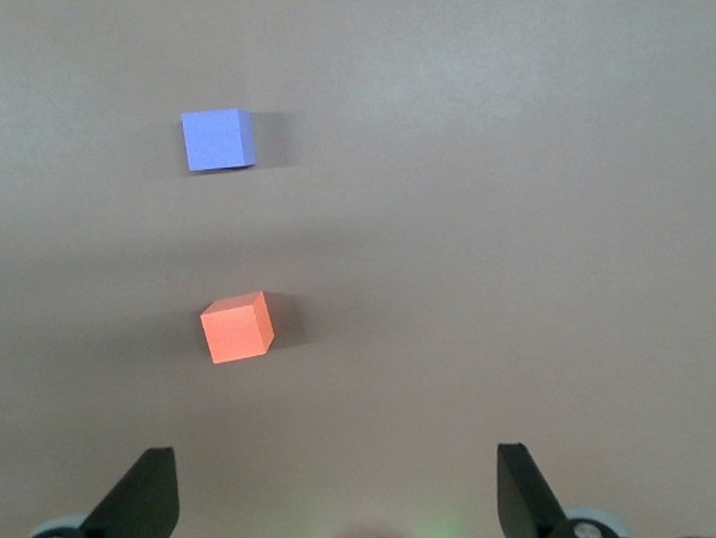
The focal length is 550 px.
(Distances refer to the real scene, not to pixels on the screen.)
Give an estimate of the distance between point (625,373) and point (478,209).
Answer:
11 inches
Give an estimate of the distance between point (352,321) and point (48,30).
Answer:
19 inches
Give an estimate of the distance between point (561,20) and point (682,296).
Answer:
14 inches
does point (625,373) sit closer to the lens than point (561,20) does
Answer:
no
